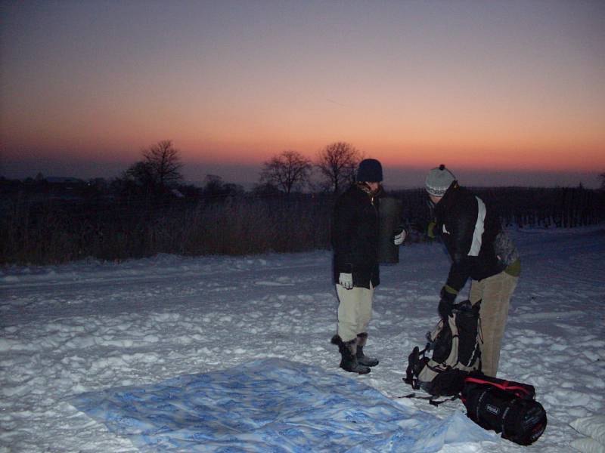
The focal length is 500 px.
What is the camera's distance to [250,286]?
363 inches

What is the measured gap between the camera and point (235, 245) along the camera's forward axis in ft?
43.8

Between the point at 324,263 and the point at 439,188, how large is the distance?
803 centimetres

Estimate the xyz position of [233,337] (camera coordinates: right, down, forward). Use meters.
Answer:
(-0.86, 1.39, 6.18)

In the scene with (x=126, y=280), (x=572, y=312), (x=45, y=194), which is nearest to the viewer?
(x=572, y=312)

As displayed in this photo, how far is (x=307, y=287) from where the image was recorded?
9266 mm

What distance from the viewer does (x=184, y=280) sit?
9.56m

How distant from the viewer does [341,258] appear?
4.98 meters

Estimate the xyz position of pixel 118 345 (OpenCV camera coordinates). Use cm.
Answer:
(-211, 137, 568)

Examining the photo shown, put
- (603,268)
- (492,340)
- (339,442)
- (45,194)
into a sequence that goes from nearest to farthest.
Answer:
(339,442)
(492,340)
(603,268)
(45,194)

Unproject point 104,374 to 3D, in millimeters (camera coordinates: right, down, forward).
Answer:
(-1927, 1448, 4828)

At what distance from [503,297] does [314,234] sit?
1111cm

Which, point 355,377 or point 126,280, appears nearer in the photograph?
point 355,377

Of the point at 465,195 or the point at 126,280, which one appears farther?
the point at 126,280

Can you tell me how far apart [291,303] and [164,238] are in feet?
20.0

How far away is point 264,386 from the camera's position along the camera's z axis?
4.67m

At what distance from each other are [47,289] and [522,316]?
768 centimetres

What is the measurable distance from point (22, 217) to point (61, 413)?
9.09 metres

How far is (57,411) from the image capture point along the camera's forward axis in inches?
157

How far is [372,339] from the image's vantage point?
6.29 meters

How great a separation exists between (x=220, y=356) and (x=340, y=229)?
196cm

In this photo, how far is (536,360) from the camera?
5.52 m
